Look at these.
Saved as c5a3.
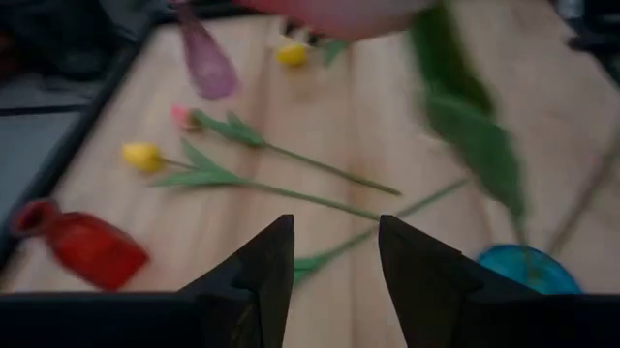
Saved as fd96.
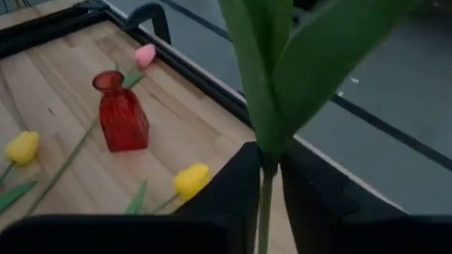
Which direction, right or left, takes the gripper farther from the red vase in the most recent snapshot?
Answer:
Right
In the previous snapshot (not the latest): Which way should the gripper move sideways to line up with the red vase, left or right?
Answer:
Left
